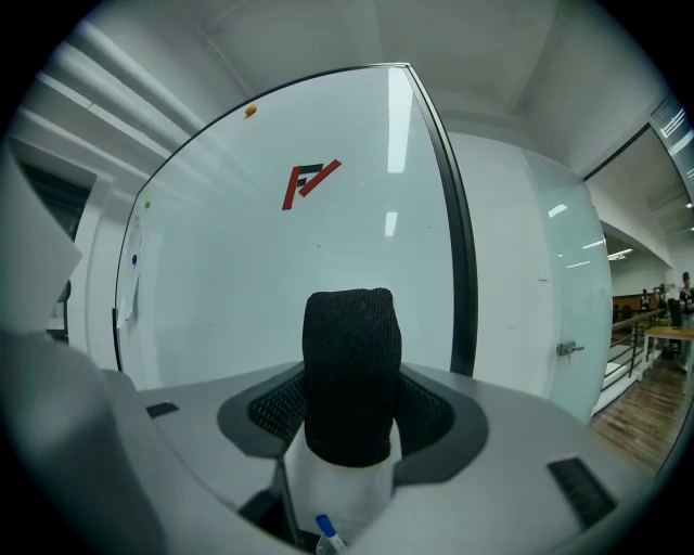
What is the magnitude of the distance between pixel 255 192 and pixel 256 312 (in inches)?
5.54

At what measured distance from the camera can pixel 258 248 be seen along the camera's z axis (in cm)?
15.4

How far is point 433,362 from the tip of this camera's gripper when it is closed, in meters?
0.072

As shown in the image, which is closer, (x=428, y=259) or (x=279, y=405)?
(x=279, y=405)

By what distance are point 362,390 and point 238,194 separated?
0.248m

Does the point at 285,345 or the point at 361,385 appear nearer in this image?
the point at 361,385

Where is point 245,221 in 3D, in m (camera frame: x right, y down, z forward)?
(-0.120, -0.067, 0.163)

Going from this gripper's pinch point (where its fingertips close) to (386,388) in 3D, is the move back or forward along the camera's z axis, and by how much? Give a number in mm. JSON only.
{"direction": "back", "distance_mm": 26}

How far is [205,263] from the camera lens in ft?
0.558

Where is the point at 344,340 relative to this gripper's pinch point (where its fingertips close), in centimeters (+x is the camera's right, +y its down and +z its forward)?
(0.4, -1.9, -1.7)

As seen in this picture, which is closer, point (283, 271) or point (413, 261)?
point (413, 261)

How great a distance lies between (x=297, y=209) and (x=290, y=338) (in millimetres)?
122

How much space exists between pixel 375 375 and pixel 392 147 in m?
0.201

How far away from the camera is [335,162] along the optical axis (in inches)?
5.90

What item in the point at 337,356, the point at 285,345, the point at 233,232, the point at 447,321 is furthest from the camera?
the point at 233,232

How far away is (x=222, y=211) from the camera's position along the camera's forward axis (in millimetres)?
175

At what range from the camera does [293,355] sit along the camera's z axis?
13.3cm

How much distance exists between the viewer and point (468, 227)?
4.64 inches

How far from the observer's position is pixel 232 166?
18.8 centimetres

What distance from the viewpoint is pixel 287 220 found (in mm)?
151

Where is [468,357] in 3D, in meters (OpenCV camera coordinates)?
(0.094, 0.061, 0.106)

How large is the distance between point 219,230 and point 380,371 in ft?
0.765

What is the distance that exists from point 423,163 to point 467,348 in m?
0.172

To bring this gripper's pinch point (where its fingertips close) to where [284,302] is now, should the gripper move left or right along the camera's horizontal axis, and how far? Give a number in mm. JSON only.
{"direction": "left", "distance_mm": 52}

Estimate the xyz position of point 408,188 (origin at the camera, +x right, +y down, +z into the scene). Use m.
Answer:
(0.053, -0.083, 0.132)

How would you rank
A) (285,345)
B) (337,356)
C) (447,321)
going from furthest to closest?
(285,345)
(447,321)
(337,356)

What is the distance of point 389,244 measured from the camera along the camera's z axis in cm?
12.9
